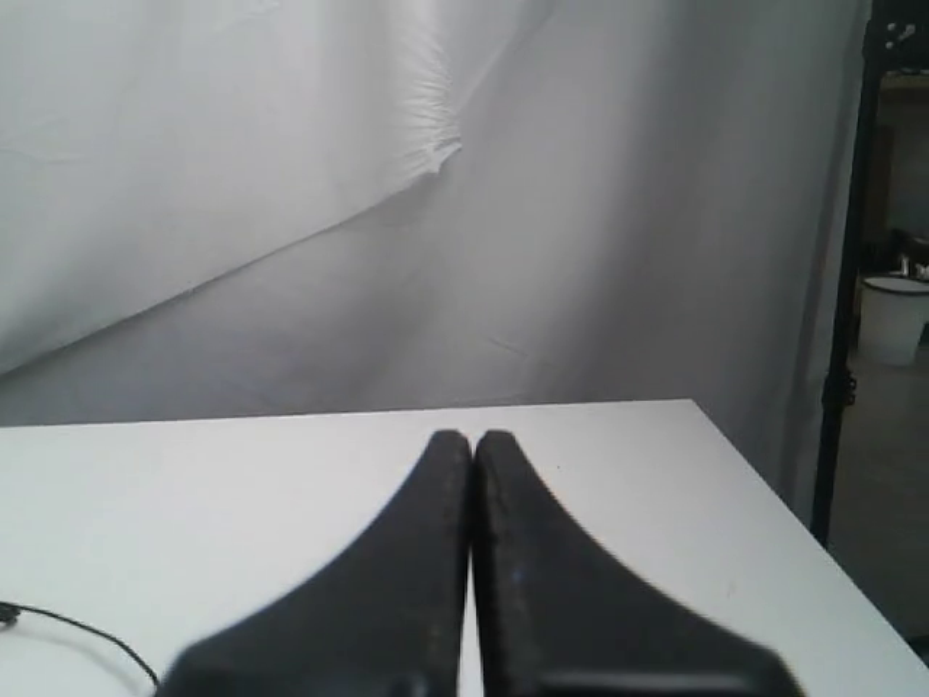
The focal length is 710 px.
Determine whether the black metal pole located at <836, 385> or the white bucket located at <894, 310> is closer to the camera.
black metal pole

